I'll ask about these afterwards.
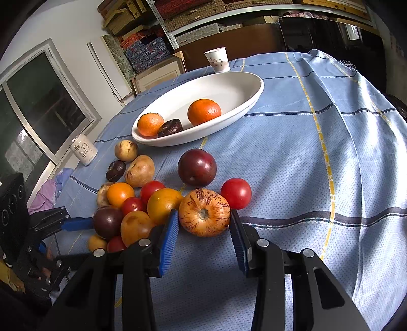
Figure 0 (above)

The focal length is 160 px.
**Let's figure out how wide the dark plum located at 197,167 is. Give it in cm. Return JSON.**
{"answer_cm": 4.0}

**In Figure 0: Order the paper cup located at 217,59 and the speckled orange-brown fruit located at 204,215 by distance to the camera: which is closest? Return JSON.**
{"answer": "speckled orange-brown fruit"}

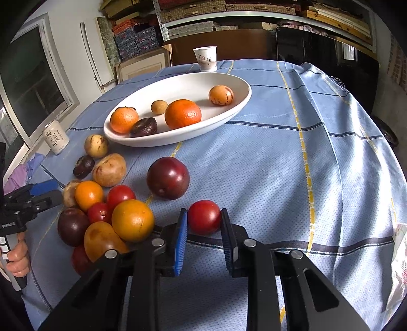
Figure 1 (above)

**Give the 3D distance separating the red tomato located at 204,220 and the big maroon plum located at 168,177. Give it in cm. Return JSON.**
{"answer_cm": 4.8}

